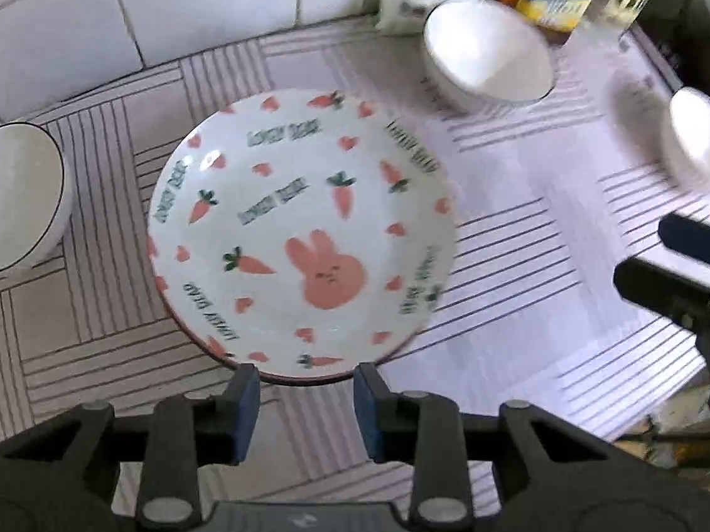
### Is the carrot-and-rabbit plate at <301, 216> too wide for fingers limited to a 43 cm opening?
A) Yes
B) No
B

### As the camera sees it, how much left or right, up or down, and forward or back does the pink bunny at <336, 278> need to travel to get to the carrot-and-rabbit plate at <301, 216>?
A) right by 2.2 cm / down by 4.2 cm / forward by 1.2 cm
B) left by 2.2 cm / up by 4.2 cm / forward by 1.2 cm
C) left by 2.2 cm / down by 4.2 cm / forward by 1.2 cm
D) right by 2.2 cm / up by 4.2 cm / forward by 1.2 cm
B

